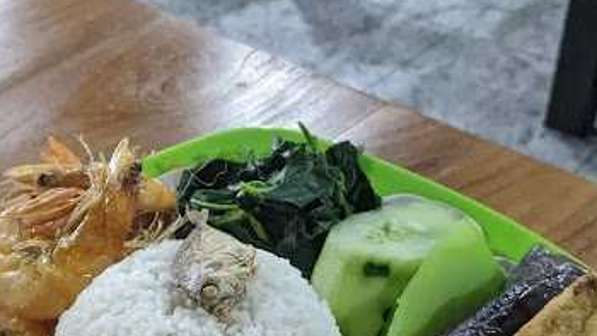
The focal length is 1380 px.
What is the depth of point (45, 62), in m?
0.685
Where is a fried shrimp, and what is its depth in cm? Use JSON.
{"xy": [67, 232], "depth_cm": 48.7}
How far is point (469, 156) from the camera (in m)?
0.611
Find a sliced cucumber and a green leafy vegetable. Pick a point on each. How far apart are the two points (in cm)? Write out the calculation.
Sliced cucumber: at (437, 301), depth ≈ 48.6 cm
Green leafy vegetable: at (282, 196), depth ≈ 53.2 cm
Gap in the image plane ≈ 6.7 cm
Depth gap = 53.2 − 48.6 = 4.6 cm
Distance = √(gap in the image plane² + depth gap²) = √(6.7² + 4.6²) = 8.1 cm
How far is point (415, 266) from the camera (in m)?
0.491
